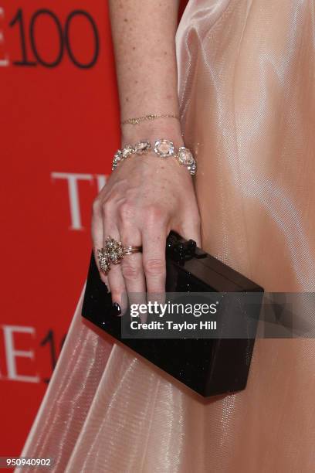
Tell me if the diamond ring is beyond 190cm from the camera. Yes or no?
No.
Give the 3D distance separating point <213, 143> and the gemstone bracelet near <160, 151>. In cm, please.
5.4cm.
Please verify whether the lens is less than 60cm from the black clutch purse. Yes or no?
No.
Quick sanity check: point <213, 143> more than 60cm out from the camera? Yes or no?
Yes.
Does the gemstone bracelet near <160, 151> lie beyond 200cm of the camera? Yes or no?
No.
